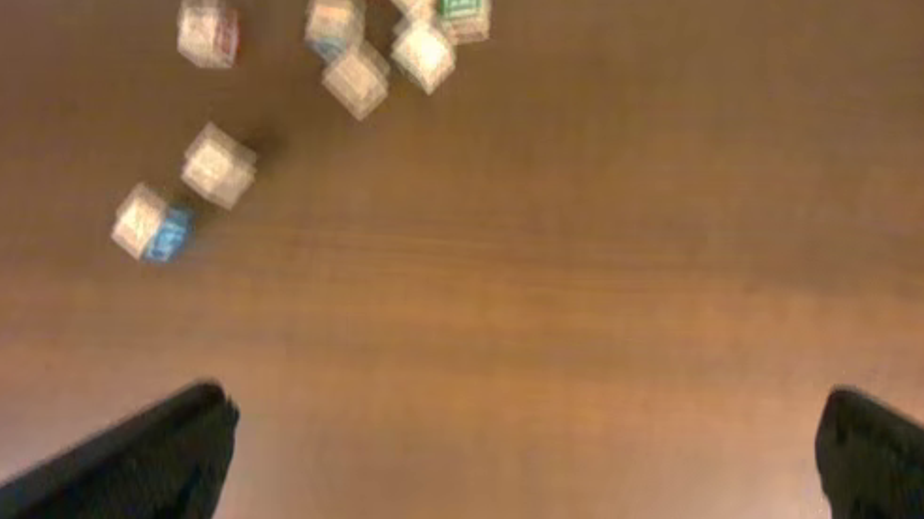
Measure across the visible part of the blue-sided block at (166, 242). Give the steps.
Physical size ≈ 4.2 cm
Endpoints: (156, 261), (185, 211)
Size in pixels = sqrt((185 - 156)^2 + (261 - 211)^2) = 58 px
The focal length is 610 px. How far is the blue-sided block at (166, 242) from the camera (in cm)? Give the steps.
Distance from the camera = focal length * physical size / size in pixels = 610 * 4.2 / 58 = 44.2 cm
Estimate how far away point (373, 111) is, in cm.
45.9
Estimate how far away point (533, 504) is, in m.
0.370
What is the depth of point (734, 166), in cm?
40.9
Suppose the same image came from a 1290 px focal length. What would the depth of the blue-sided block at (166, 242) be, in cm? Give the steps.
Distance from the camera = focal length * physical size / size in pixels = 1290 * 4.2 / 58 = 93.4 cm
